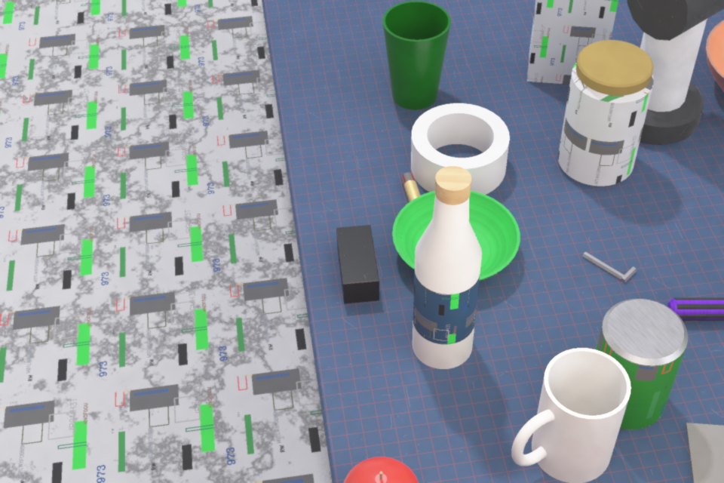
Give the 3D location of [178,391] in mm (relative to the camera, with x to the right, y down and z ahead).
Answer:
(-315, 257, 1809)

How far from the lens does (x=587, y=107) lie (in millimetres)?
1121

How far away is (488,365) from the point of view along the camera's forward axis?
1.035 metres

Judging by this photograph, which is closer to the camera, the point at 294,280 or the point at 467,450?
the point at 467,450

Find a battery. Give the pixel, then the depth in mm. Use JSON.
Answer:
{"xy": [410, 186], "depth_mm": 1185}

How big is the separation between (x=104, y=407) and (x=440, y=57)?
0.909m

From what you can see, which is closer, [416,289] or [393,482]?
[393,482]

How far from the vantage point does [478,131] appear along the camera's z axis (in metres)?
1.226

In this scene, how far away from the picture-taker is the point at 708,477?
0.945 meters

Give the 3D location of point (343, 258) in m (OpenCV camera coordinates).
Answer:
(-0.019, 0.018, 1.088)

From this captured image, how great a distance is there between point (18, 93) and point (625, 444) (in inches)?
70.45

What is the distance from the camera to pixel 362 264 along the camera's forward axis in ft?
3.551

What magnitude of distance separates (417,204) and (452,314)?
210 millimetres

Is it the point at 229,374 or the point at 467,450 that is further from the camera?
the point at 229,374

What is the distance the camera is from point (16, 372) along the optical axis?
1841mm

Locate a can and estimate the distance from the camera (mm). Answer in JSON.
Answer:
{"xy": [644, 355], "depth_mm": 905}

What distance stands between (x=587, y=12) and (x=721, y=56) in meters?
0.205

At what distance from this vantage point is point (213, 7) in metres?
2.565

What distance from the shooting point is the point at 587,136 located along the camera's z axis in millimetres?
1146
